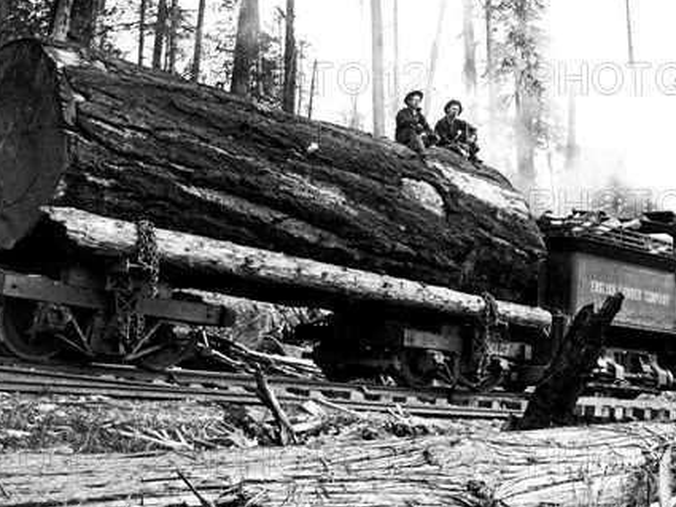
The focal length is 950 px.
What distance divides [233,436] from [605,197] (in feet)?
64.3

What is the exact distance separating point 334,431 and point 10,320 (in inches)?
150

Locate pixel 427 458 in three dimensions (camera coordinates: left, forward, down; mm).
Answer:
(-413, 4379, 950)

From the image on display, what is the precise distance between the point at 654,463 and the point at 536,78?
28968 millimetres

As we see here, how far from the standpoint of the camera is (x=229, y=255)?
9.03m

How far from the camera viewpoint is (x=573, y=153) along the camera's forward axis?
1457 inches

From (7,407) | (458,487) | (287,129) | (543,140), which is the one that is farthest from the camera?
(543,140)

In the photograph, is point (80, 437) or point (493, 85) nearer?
point (80, 437)

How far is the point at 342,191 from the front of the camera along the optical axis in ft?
33.0

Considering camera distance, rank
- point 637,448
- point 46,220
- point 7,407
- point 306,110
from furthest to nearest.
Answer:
point 306,110 > point 46,220 > point 7,407 > point 637,448

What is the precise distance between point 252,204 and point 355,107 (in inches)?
1921

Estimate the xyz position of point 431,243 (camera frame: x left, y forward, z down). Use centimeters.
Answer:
(-109, 1098, -11)

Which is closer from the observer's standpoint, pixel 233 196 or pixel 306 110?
pixel 233 196

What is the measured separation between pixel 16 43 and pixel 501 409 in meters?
6.12

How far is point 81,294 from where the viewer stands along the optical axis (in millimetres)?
8419

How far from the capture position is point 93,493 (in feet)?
10.9

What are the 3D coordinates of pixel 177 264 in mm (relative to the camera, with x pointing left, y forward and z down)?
(1467, 8718, 102)

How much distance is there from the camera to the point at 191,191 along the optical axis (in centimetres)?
887

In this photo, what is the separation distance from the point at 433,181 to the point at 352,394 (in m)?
2.98

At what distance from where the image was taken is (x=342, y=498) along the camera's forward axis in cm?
384

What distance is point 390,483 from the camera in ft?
13.4

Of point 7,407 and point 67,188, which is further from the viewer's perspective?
point 67,188

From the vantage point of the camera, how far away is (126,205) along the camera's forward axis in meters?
8.49
